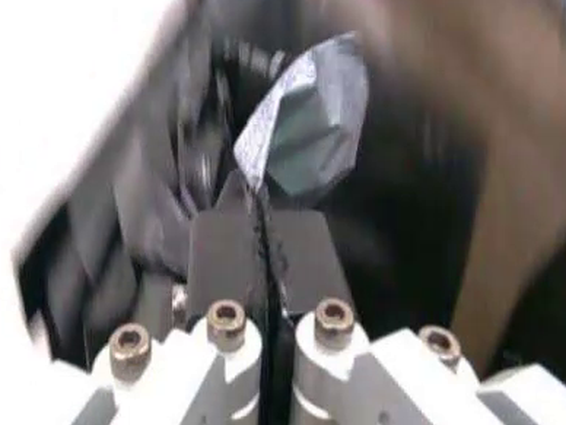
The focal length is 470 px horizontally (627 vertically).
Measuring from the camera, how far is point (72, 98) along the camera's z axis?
0.248m

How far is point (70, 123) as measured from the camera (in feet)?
0.821

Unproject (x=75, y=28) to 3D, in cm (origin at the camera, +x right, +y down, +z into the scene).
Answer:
(-11.2, -7.5, 24.2)

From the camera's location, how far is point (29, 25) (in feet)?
0.741

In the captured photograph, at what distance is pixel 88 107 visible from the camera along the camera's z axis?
0.255m

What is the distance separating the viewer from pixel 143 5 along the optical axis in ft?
0.876

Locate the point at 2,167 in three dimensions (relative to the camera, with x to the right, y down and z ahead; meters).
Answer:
(-0.147, -0.018, 0.229)

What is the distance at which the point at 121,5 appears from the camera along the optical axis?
258mm

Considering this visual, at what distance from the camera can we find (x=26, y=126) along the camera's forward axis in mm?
234

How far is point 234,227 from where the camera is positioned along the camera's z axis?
4.63 inches

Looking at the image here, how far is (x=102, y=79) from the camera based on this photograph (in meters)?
0.258
